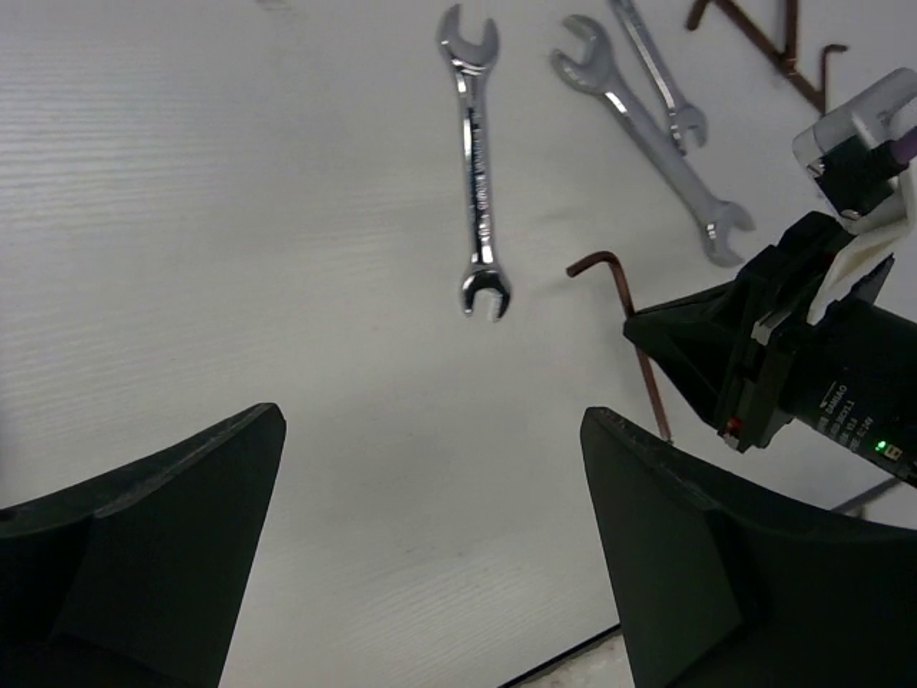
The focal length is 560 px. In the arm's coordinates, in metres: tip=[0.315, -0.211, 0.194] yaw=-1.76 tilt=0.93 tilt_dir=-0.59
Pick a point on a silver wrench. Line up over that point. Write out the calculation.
Silver wrench: at (685, 118)
Where the gripper would land: (294, 368)
Offset right in the picture ~ 0.270 m
Offset up in the picture ~ 0.172 m
Picture right, in the arm's axes = (cos(yaw), sin(yaw)) = (cos(-1.76), sin(-1.76)) = (-0.188, -0.982)
Picture up, in the arm's axes = (-sin(yaw), cos(yaw)) = (0.982, -0.188)
Move = offset right * picture right + offset up * picture up = 0.270 * (-0.188, -0.982) + 0.172 * (0.982, -0.188) = (0.118, -0.297) m
Target = tip + move = (0.315, -0.211) + (0.118, -0.297) = (0.433, -0.508) m
Length of the move = sqrt(0.118**2 + (-0.297)**2) = 0.320 m
Lined up before the move (within 0.02 m)? 0.320 >= 0.02, so no
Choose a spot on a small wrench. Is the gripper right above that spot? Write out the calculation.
Small wrench: at (596, 78)
Where the gripper would land: (294, 368)
Offset right in the picture ~ 0.189 m
Offset up in the picture ~ 0.184 m
Picture right, in the arm's axes = (cos(yaw), sin(yaw)) = (cos(-1.76), sin(-1.76)) = (-0.188, -0.982)
Picture up, in the arm's axes = (-sin(yaw), cos(yaw)) = (0.982, -0.188)
Move = offset right * picture right + offset up * picture up = 0.189 * (-0.188, -0.982) + 0.184 * (0.982, -0.188) = (0.145, -0.220) m
Target = tip + move = (0.315, -0.211) + (0.145, -0.220) = (0.460, -0.431) m
Length of the move = sqrt(0.145**2 + (-0.220)**2) = 0.263 m
Lined up (within 0.02 m)? 0.263 >= 0.02, so no
